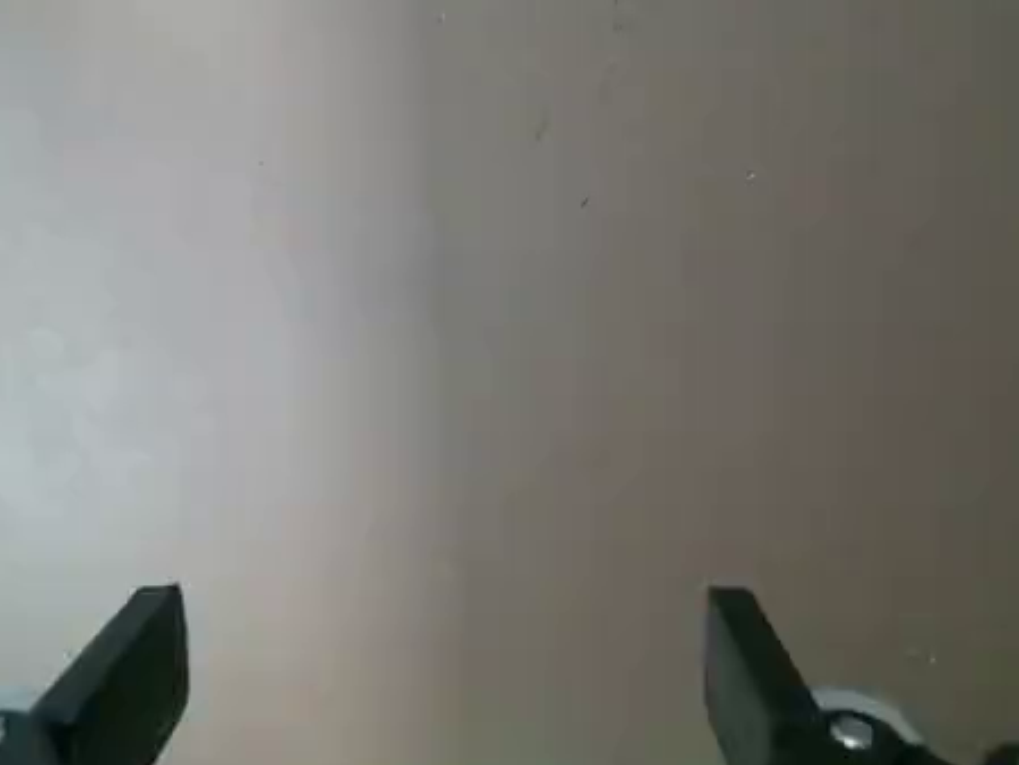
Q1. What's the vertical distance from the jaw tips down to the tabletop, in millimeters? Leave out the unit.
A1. 457

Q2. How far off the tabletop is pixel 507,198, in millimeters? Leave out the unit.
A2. 0

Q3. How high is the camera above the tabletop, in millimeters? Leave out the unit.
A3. 601

